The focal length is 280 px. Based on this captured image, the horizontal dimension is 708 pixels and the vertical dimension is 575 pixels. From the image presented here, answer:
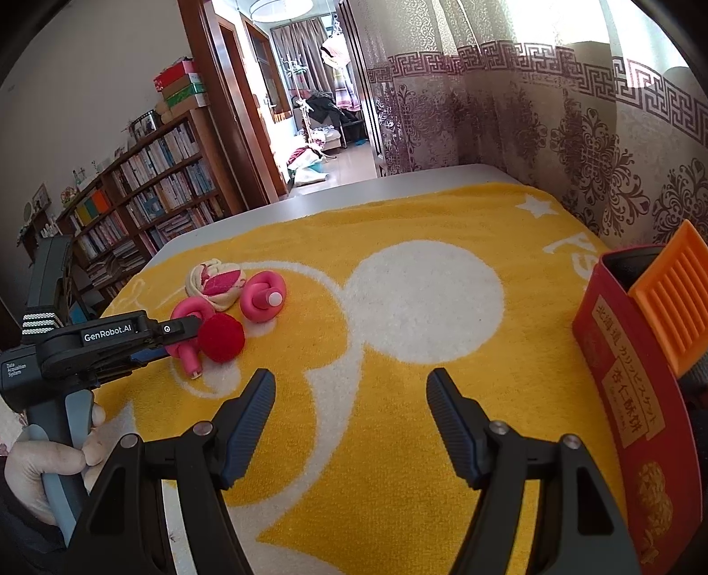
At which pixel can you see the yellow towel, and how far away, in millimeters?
(401, 363), 174 millimeters

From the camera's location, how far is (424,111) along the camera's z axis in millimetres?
449

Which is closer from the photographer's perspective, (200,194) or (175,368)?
(175,368)

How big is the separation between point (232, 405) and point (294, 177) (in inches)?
129.48

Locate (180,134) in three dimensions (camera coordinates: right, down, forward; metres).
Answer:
(-0.971, -0.883, 1.150)

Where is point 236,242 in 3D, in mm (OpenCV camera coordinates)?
(-186, -73, 406)

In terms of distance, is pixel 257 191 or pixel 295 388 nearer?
pixel 295 388

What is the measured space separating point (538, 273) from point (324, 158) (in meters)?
3.535

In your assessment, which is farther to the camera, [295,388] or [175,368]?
[175,368]

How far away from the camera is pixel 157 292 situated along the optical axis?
1.161 ft

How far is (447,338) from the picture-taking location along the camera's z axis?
0.592 feet

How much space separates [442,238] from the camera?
0.931 ft

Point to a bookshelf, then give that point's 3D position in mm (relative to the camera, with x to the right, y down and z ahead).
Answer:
(145, 202), at (-1350, -578, 1351)

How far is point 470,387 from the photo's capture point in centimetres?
14.7

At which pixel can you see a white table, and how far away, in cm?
(356, 193), 46.9 cm

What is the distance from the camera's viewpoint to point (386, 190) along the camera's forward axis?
445mm

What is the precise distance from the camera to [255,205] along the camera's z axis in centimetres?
164.7

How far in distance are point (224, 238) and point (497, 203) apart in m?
0.451

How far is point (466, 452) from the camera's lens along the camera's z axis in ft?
0.215

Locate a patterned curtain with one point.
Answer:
(580, 130)

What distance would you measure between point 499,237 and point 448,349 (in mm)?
159

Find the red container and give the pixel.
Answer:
(633, 390)
